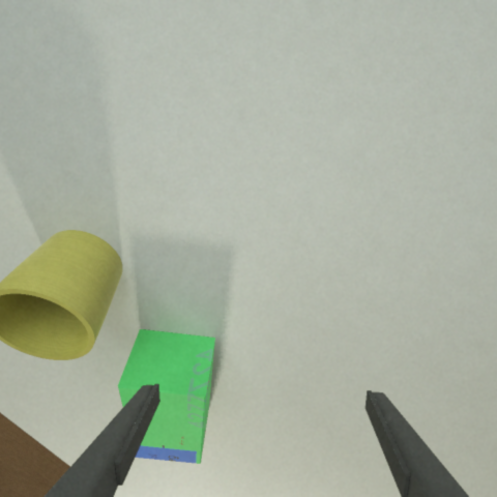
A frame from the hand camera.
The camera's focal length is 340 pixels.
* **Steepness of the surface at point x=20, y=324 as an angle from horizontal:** 86 degrees
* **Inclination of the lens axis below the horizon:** 52 degrees
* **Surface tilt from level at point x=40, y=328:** 86 degrees
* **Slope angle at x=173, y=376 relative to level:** 90 degrees
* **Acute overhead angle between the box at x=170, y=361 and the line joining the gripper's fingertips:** 83 degrees
